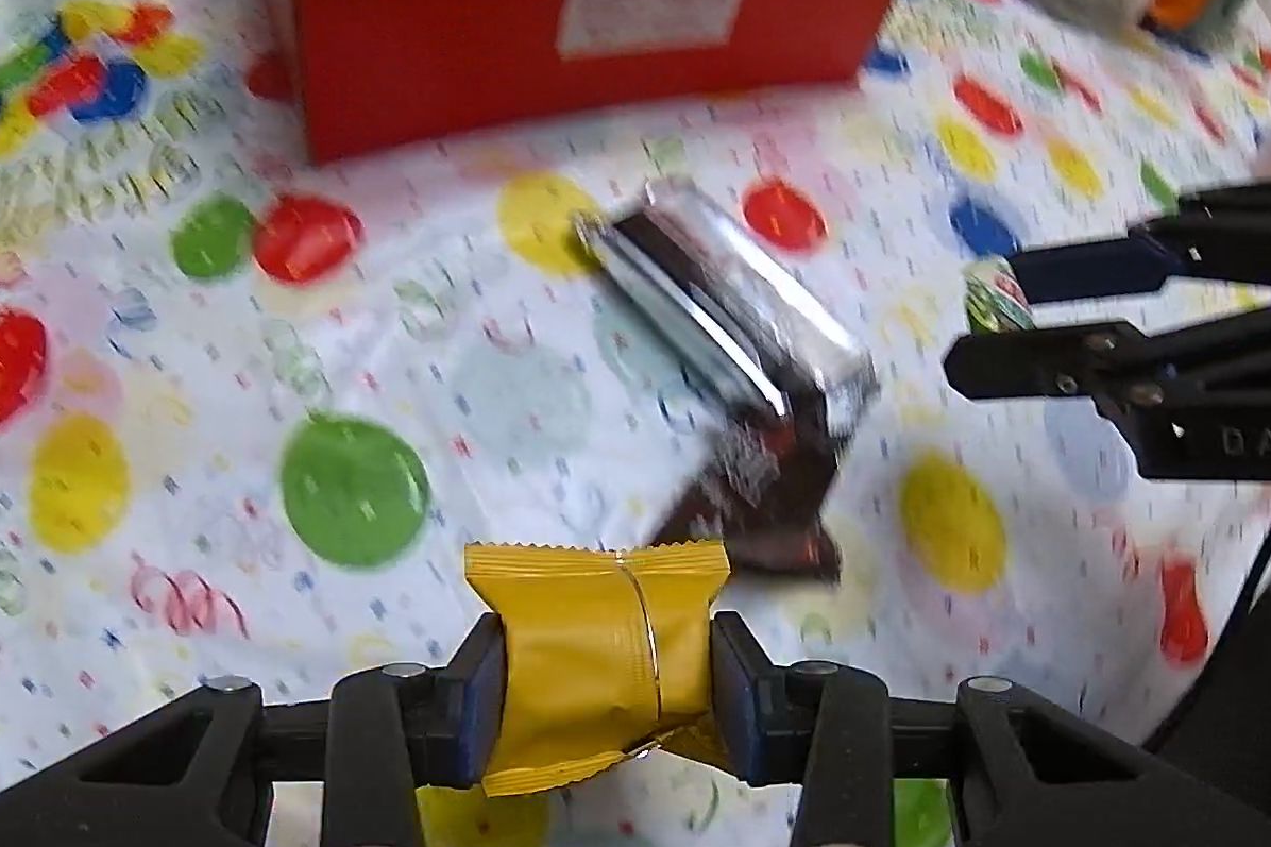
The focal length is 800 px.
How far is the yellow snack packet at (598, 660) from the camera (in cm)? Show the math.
Physical size ≈ 4.2 cm
Edges: (596, 551), (600, 769)
Size in pixels = √((600 - 596)² + (769 - 551)²) = 218 px
Depth = focal length × physical size / size in pixels = 800 × 4.2 / 218 = 15.4 cm
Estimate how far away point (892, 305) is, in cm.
30.4
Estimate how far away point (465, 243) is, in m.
0.282
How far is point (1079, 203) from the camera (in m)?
0.373
